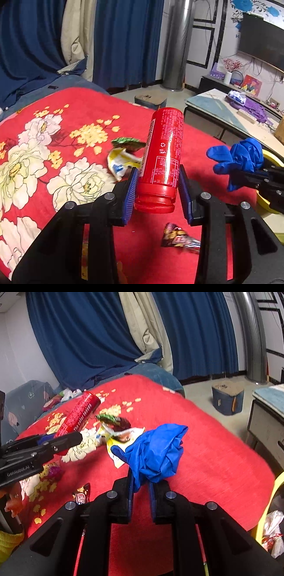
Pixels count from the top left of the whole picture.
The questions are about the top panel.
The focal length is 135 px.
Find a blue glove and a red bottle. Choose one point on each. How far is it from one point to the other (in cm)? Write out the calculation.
Blue glove: at (241, 157), depth ≈ 14.3 cm
Red bottle: at (163, 153), depth ≈ 10.6 cm
Offset across the image ≈ 10.2 cm
Depth offset = 14.3 - 10.6 = 3.7 cm
Total distance = √(offset across the image² + depth offset²) = √(10.2² + 3.7²) = 10.9 cm
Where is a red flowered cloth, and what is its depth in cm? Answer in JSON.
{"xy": [47, 153], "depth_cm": 20.1}
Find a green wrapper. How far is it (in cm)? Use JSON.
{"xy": [128, 143], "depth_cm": 18.7}
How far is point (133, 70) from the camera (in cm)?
186.6
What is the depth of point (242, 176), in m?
0.138
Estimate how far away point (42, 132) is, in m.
0.243
